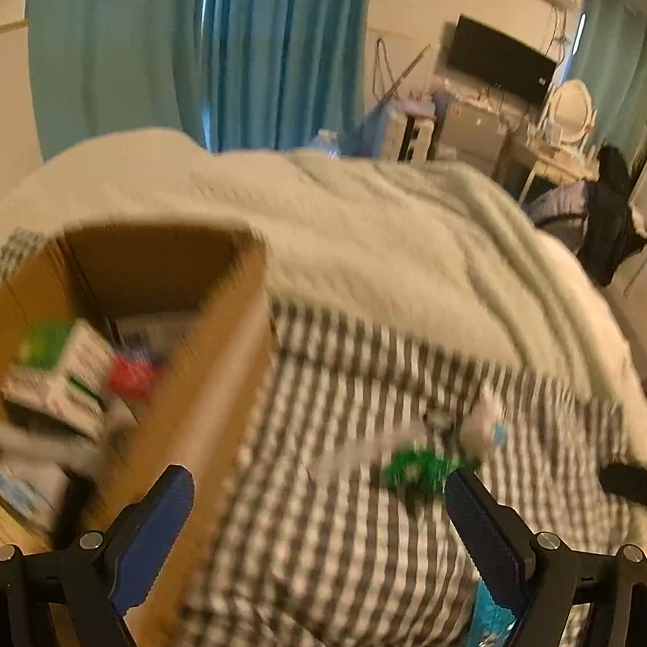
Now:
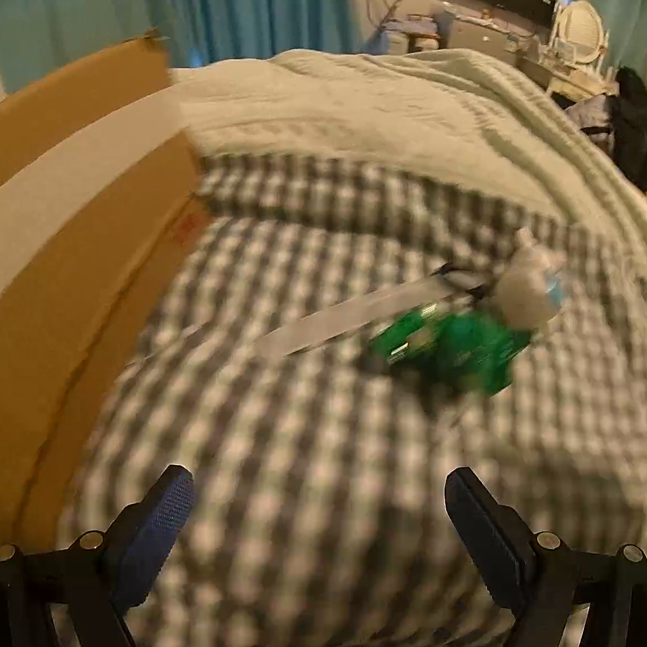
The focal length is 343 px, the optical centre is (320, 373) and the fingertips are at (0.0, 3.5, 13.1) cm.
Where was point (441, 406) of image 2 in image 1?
[419, 508]
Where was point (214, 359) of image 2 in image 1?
[287, 479]
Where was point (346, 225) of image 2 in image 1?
[365, 376]
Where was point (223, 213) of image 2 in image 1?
[275, 356]
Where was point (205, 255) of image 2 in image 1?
[270, 397]
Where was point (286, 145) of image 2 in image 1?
[321, 296]
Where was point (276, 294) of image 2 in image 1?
[319, 430]
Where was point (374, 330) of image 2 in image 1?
[382, 459]
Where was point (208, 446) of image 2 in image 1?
[296, 537]
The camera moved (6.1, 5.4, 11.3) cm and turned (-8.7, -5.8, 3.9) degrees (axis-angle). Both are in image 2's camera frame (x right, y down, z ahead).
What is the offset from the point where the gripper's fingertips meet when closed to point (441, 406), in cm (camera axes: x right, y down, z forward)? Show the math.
In image 1: (419, 508)
Lens distortion: too large to triangulate
Depth by eye ≈ 17.5 cm
Right of the camera ≈ 6.5 cm
Down from the camera ≈ 1.8 cm
Offset = (right, down, depth) − fingertips = (6.5, 1.8, 17.5) − (0.0, 3.5, 13.1) = (6.5, -1.7, 4.4) cm
Is that point where the fingertips would close? no
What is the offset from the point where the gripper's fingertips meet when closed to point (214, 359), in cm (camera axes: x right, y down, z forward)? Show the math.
In image 1: (287, 479)
Lens distortion: small
Corrected for the turn = (287, 479) rotated by (8.7, 5.8, -3.9) degrees = (328, 425)
Disparity in x = 328 − 214 = 114 px
Pixels from centre = 328 − 320 = 8 px
Depth = (focal length × move right − pixels from centre × move ahead) ÷ disparity = (343 × 6.1 − 8 × 11.3) ÷ 114 = (2092.3 − 90.4) ÷ 114 = 2001.9 ÷ 114 = 17.6 cm
Right of the camera ≈ -5.6 cm
Down from the camera ≈ -0.7 cm
Offset = (right, down, depth) − fingertips = (-5.6, -0.7, 17.6) − (0.0, 3.5, 13.1) = (-5.6, -4.2, 4.5) cm
Is that point where the fingertips would close? no
